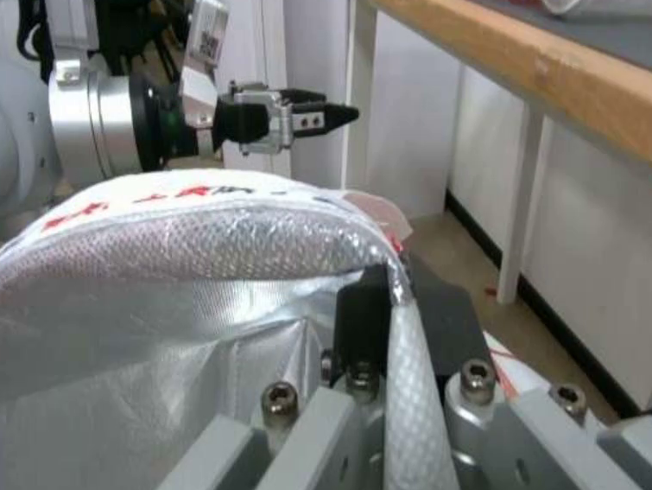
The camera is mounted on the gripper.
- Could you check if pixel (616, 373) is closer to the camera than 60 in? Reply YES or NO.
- YES.
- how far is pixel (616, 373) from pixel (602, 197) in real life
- 12.8 in.
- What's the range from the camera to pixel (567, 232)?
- 41.5 in.
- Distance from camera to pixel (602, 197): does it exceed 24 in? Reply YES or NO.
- YES.
